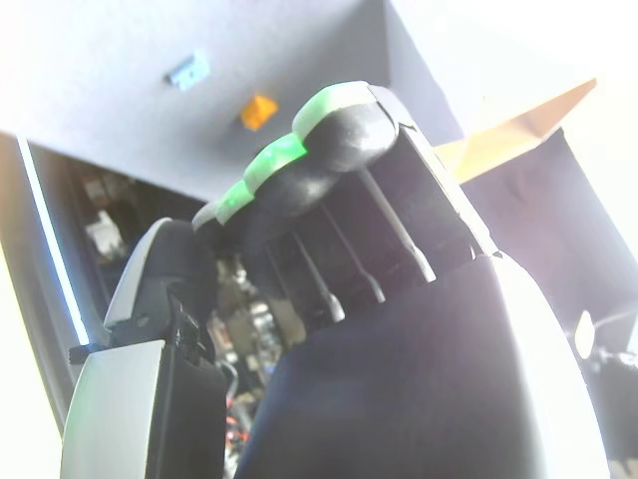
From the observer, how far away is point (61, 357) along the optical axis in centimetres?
45.7

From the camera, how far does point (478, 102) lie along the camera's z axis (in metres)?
0.290

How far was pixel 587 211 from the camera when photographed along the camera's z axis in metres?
0.578

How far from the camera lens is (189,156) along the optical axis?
0.402m

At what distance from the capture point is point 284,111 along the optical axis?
0.392 metres

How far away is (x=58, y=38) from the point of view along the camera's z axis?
0.220 meters

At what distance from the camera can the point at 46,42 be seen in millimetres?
219
